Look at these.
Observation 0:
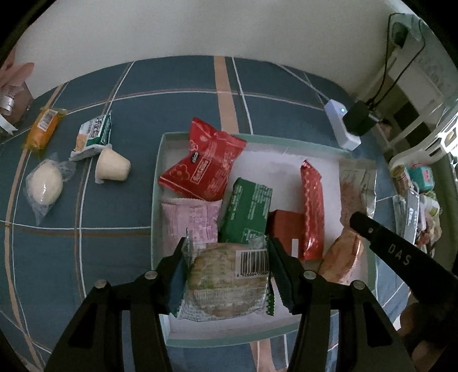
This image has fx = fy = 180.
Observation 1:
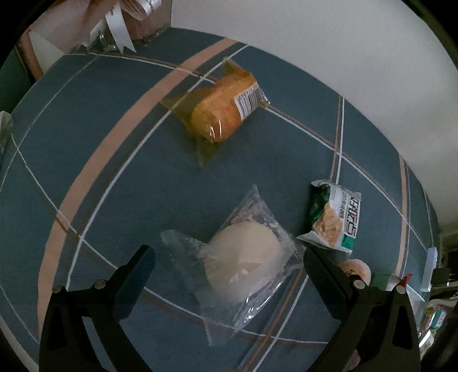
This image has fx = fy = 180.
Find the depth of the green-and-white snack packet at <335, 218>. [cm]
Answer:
13.6 centimetres
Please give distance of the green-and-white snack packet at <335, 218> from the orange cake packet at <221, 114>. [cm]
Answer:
13.1 centimetres
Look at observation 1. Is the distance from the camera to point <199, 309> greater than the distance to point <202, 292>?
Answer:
Yes
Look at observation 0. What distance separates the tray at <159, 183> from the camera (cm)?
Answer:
17.3 centimetres
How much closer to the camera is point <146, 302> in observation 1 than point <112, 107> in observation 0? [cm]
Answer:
11.0 centimetres
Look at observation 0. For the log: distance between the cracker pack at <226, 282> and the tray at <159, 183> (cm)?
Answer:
12.5 centimetres
